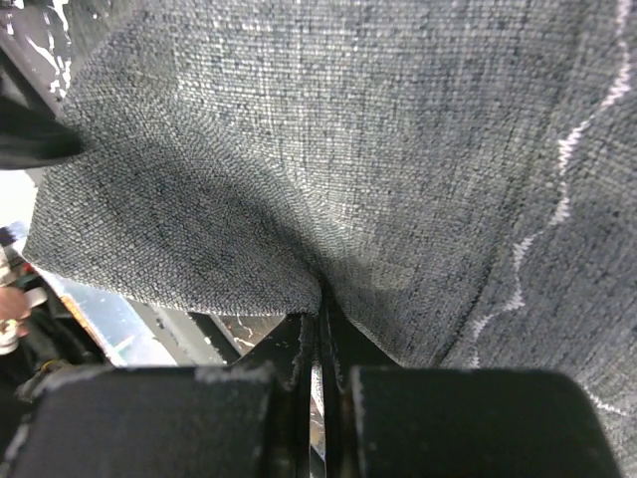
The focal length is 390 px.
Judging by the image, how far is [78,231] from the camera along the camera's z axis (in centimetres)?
10.4

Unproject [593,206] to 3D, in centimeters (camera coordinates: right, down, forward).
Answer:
(5.2, -0.7, 7.3)

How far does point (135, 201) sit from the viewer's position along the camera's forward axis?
0.107 m

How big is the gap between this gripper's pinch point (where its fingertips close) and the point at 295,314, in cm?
4.0

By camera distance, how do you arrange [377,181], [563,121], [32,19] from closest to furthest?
[563,121], [377,181], [32,19]

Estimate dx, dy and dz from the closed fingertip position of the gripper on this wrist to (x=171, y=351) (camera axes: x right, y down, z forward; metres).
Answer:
(-0.139, 0.081, 0.213)

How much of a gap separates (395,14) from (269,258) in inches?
2.90

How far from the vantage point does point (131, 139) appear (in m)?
0.101

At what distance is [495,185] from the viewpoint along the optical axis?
83 mm

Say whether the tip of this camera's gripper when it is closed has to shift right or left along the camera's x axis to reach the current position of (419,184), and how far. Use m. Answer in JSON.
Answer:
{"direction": "right", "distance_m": 0.024}

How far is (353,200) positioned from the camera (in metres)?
0.100

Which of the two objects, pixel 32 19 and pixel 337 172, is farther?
pixel 32 19

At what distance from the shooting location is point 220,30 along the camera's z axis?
0.080m

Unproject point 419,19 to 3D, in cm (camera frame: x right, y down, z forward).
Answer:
(1.7, -4.0, 6.9)

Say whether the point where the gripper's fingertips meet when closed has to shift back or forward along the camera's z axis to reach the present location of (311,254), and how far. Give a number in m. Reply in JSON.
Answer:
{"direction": "back", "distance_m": 0.028}

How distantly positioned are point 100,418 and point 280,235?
92 millimetres

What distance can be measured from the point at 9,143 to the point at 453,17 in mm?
80

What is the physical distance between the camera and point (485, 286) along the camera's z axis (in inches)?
3.78

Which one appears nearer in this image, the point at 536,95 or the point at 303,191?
the point at 536,95

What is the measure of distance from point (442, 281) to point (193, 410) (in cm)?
8.1

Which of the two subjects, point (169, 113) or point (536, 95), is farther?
point (169, 113)

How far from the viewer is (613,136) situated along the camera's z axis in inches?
2.56

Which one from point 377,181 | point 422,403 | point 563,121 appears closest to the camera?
point 422,403

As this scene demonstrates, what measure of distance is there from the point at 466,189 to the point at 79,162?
0.312 feet

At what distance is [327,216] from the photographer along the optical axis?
0.108 meters

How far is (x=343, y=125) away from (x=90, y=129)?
6.3 centimetres

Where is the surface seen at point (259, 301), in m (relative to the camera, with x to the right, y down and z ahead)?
(-0.019, 0.017, 0.114)
